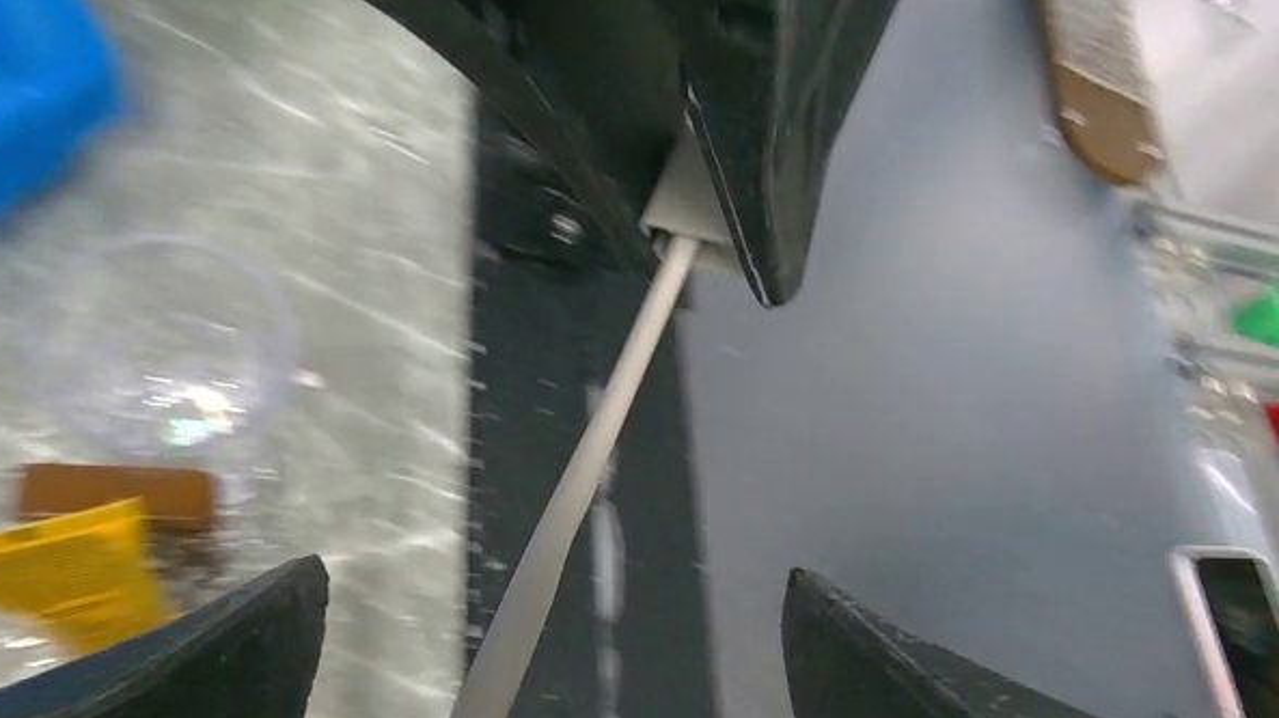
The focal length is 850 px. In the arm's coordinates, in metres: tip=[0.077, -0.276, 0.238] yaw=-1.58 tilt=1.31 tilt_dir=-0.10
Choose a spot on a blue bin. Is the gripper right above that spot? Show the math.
Blue bin: at (7, 61)
Going straight down, the gripper lands at: (542, 597)
Offset right in the picture ≈ -0.210 m
Offset up in the picture ≈ 0.280 m
Picture right, in the arm's axes = (cos(yaw), sin(yaw)) = (cos(-1.58), sin(-1.58)) = (-0.009, -1.000)
Picture up, in the arm's axes = (-sin(yaw), cos(yaw)) = (1.000, -0.009)
Move = offset right × picture right + offset up × picture up = -0.210 × (-0.009, -1.000) + 0.280 × (1.000, -0.009) = (0.282, 0.207) m
Target = tip + move = (0.077, -0.276) + (0.282, 0.207) = (0.359, -0.069) m
Distance to move = √(0.282² + 0.207²) = 0.350 m
Lined up (within 0.02 m)? 0.350 ≥ 0.02, so no
